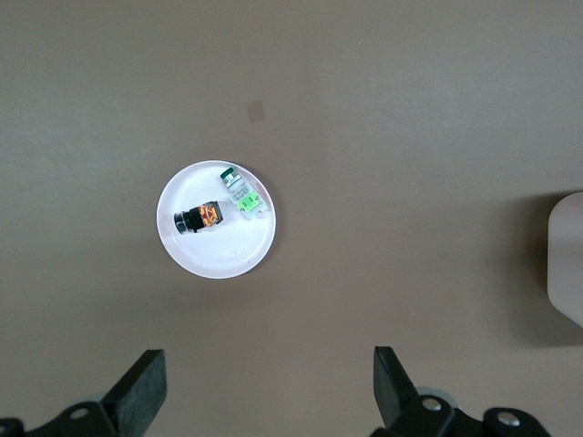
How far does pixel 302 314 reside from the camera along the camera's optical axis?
58.4 centimetres

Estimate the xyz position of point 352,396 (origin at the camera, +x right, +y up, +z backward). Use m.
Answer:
(0.101, -0.300, -0.605)

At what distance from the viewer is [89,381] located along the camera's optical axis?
0.614 metres

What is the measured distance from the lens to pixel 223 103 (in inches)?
21.05

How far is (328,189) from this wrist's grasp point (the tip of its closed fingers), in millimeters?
408

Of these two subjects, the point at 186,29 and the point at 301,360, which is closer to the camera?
the point at 186,29

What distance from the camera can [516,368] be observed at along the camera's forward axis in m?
0.588

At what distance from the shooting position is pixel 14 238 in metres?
0.577

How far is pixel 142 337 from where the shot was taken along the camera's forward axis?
1.965ft

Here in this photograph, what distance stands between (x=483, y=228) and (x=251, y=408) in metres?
0.492

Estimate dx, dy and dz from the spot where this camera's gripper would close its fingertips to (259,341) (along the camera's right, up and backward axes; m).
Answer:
(-0.049, -0.139, -0.430)

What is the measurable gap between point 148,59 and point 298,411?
0.625 m

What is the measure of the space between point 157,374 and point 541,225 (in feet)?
1.987

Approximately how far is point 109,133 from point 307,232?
0.345 m

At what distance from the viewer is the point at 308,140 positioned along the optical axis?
0.540 m

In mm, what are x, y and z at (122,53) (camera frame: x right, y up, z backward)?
(-259, 255, -527)

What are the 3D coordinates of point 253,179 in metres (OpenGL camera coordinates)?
(-0.062, 0.065, -0.537)

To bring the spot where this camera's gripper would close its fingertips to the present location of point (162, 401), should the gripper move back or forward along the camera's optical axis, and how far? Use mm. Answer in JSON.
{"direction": "back", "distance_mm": 20}

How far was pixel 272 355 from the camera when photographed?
59.7 centimetres

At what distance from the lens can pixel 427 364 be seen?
592 mm

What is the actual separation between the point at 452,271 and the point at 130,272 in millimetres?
525

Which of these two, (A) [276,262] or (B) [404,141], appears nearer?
(B) [404,141]

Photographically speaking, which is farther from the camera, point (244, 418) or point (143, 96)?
point (244, 418)

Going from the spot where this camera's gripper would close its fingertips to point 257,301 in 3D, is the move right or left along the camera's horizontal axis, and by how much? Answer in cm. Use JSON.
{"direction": "left", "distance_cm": 5.1}

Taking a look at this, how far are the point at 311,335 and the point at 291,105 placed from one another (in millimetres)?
372
